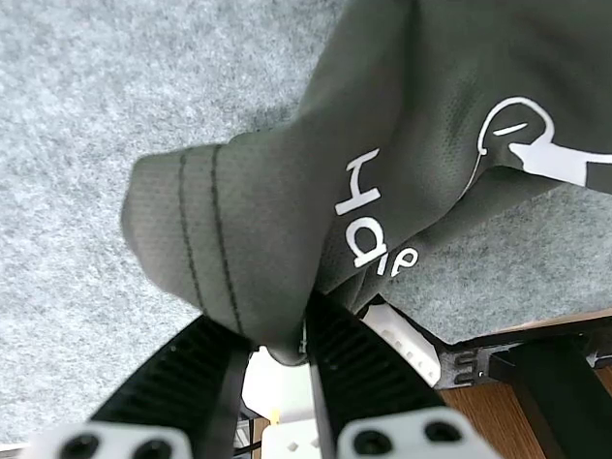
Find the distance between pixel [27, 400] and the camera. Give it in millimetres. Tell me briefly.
274 mm from the camera.
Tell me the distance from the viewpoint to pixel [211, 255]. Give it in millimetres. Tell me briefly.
Pixel [211, 255] sits about 96 mm away.
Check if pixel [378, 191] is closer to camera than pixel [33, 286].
yes
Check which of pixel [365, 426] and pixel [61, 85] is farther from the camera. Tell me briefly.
Pixel [61, 85] is farther.
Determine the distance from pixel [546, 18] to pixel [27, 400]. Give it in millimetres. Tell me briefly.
Just about 333 mm.
